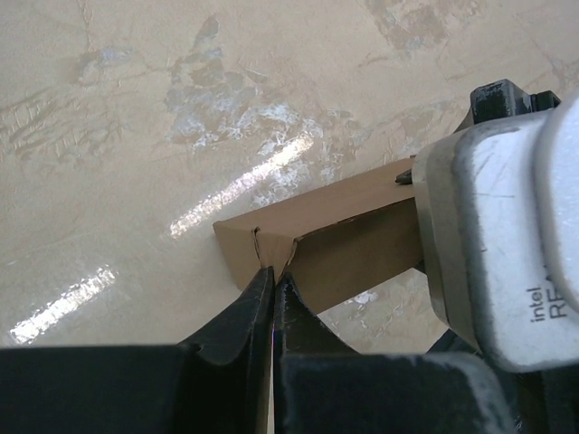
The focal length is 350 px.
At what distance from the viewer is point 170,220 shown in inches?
10.31

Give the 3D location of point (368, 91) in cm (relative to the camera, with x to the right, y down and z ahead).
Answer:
(6.8, -11.8, 32.5)

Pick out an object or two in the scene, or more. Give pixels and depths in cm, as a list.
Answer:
- box [344, 244]: 17.5 cm

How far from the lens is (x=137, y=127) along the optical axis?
26.5 cm

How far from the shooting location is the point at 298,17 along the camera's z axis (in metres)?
0.317

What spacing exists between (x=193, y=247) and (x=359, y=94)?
7.86 inches

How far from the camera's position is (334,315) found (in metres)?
0.284

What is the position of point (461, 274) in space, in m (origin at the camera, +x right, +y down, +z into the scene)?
(0.028, 0.009, 0.060)

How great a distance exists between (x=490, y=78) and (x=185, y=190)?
0.331 meters

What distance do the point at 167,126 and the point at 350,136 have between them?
153 millimetres

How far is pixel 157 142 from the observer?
268 mm

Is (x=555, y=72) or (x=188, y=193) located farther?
(x=555, y=72)

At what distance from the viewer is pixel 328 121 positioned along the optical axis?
30.9cm

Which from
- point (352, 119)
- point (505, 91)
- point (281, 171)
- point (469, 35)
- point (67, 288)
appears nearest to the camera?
point (505, 91)

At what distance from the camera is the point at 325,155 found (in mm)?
303

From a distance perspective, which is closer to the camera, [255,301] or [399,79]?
[255,301]

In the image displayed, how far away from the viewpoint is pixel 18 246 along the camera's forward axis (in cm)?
23.4

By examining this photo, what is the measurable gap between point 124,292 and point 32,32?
0.663 ft
